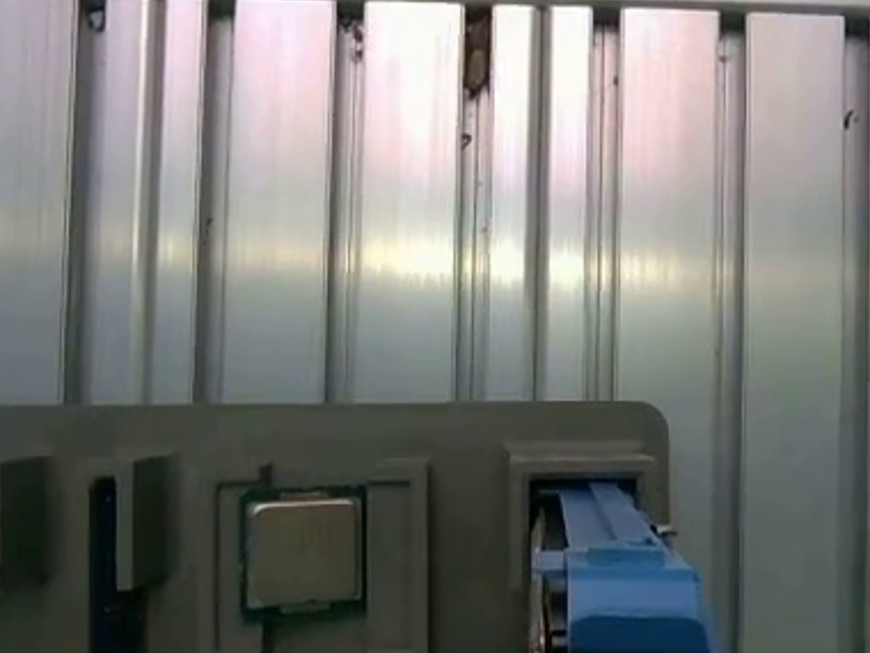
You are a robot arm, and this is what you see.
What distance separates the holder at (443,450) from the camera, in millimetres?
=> 269 millimetres
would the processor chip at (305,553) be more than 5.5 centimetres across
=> no
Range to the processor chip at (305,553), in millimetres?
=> 258 millimetres
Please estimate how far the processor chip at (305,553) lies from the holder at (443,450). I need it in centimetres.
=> 4.9 centimetres
